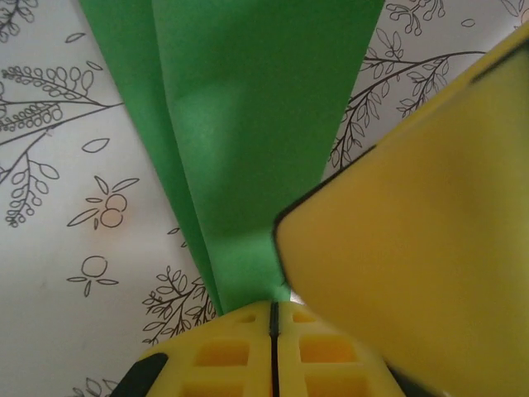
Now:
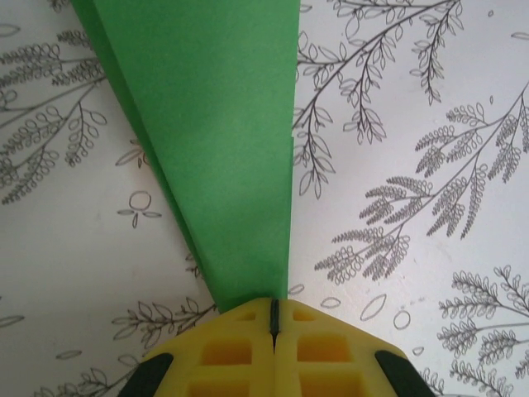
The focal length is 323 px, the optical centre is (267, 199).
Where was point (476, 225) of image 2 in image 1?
hidden
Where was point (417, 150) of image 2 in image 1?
hidden
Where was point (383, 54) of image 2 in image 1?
[367, 111]
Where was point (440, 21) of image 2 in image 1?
[426, 79]
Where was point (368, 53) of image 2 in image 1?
[353, 109]
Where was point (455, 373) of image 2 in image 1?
out of view
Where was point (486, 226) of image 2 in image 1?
hidden
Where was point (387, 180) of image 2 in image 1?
hidden
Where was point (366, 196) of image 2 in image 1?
hidden
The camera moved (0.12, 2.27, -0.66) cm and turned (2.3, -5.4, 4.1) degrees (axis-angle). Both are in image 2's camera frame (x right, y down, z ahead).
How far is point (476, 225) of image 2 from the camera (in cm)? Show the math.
Match in image 1: hidden, so can't triangulate
Estimated depth ~ 11.5 cm
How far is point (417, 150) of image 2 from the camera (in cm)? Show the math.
Match in image 1: hidden, so can't triangulate
Estimated depth ~ 11.1 cm
